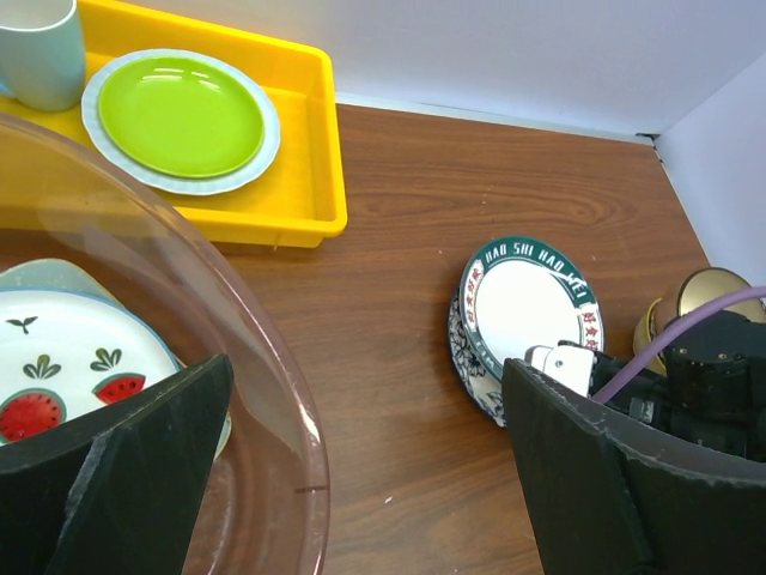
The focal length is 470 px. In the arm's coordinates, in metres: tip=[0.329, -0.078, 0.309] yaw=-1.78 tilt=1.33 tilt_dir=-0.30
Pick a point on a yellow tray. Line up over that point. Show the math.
Yellow tray: at (293, 206)
Going straight down, the gripper lands at: (286, 442)
Offset right in the picture ≈ 0.003 m
Offset up in the picture ≈ 0.269 m
Picture right, in the arm's axes = (cos(yaw), sin(yaw)) = (cos(-1.78), sin(-1.78)) = (-0.208, -0.978)
Picture up, in the arm's axes = (-sin(yaw), cos(yaw)) = (0.978, -0.208)
Move = offset right × picture right + offset up × picture up = 0.003 × (-0.208, -0.978) + 0.269 × (0.978, -0.208) = (0.262, -0.059) m
New position = tip + move = (0.329, -0.078) + (0.262, -0.059) = (0.591, -0.137) m
Distance to move = √(0.262² + (-0.059)²) = 0.269 m
Already lined up (within 0.02 m)? 0.269 ≥ 0.02, so no
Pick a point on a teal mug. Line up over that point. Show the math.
Teal mug: at (41, 30)
Going straight down, the gripper lands at: (286, 442)
Offset right in the picture ≈ -0.221 m
Offset up in the picture ≈ 0.309 m
Picture right, in the arm's axes = (cos(yaw), sin(yaw)) = (cos(-1.78), sin(-1.78)) = (-0.208, -0.978)
Picture up, in the arm's axes = (-sin(yaw), cos(yaw)) = (0.978, -0.208)
Move = offset right × picture right + offset up × picture up = -0.221 × (-0.208, -0.978) + 0.309 × (0.978, -0.208) = (0.348, 0.152) m
New position = tip + move = (0.329, -0.078) + (0.348, 0.152) = (0.677, 0.074) m
Distance to move = √(0.348² + 0.152²) = 0.380 m
Already lined up (within 0.02 m)? 0.380 ≥ 0.02, so no
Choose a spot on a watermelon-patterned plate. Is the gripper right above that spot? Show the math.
Watermelon-patterned plate: at (78, 353)
Going straight down, the gripper lands at: (286, 442)
Offset right in the picture ≈ -0.146 m
Offset up in the picture ≈ 0.070 m
Picture right, in the arm's axes = (cos(yaw), sin(yaw)) = (cos(-1.78), sin(-1.78)) = (-0.208, -0.978)
Picture up, in the arm's axes = (-sin(yaw), cos(yaw)) = (0.978, -0.208)
Move = offset right × picture right + offset up × picture up = -0.146 × (-0.208, -0.978) + 0.070 × (0.978, -0.208) = (0.099, 0.128) m
New position = tip + move = (0.329, -0.078) + (0.099, 0.128) = (0.428, 0.050) m
Distance to move = √(0.099² + 0.128²) = 0.162 m
Lined up (within 0.02 m)? 0.162 ≥ 0.02, so no
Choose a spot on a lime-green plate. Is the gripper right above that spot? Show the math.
Lime-green plate: at (174, 113)
Going straight down, the gripper lands at: (286, 442)
Offset right in the picture ≈ -0.128 m
Offset up in the picture ≈ 0.324 m
Picture right, in the arm's axes = (cos(yaw), sin(yaw)) = (cos(-1.78), sin(-1.78)) = (-0.208, -0.978)
Picture up, in the arm's axes = (-sin(yaw), cos(yaw)) = (0.978, -0.208)
Move = offset right × picture right + offset up × picture up = -0.128 × (-0.208, -0.978) + 0.324 × (0.978, -0.208) = (0.343, 0.058) m
New position = tip + move = (0.329, -0.078) + (0.343, 0.058) = (0.672, -0.020) m
Distance to move = √(0.343² + 0.058²) = 0.348 m
Lined up (within 0.02 m)? 0.348 ≥ 0.02, so no
